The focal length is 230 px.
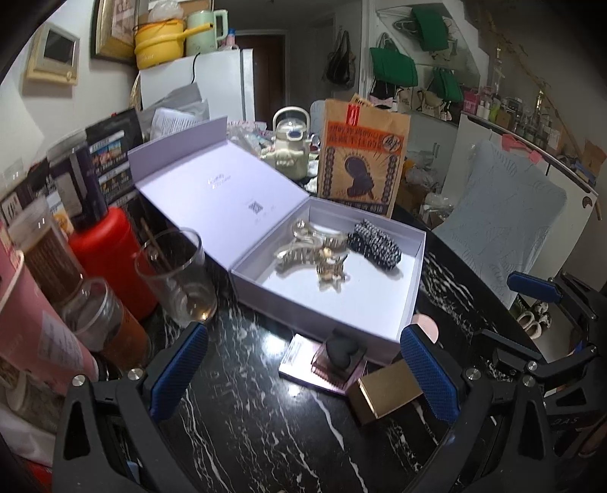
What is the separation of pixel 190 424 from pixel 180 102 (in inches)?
26.30

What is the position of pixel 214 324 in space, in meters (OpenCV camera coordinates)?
(-0.118, 0.091, 0.287)

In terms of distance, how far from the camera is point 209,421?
191mm

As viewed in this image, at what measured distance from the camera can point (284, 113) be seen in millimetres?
509

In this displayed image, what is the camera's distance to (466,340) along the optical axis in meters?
0.26

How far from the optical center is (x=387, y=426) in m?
0.19

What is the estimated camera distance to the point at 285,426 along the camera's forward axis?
0.641 ft

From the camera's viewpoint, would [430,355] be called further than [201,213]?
No

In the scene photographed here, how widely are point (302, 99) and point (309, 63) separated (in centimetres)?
61.0

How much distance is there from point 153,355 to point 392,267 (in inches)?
14.80

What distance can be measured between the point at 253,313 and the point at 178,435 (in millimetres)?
190

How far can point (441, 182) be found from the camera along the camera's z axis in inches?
69.54

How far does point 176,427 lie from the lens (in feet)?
0.58

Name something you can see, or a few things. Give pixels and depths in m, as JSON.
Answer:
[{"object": "black marble bench", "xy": [265, 424], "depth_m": 0.196}, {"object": "cream teapot", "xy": [290, 151], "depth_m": 0.529}]

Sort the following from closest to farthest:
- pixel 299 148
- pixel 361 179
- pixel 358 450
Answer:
pixel 358 450
pixel 361 179
pixel 299 148

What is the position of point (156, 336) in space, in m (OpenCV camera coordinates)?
(-0.201, 0.111, 0.262)

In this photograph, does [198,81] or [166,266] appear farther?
[198,81]

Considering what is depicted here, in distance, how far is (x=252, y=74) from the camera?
78.4 cm
